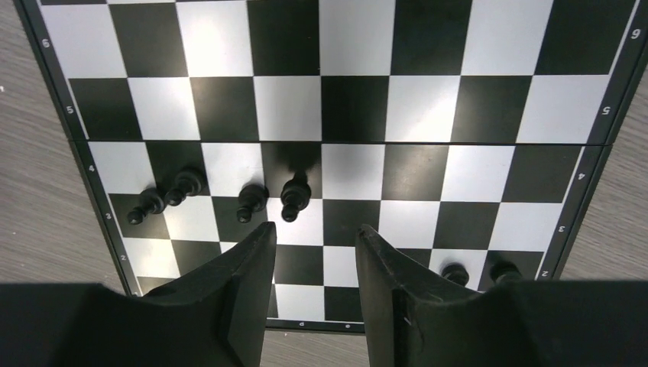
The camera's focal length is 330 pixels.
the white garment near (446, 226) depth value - can't see any white garment
board (x, y) - (355, 107)
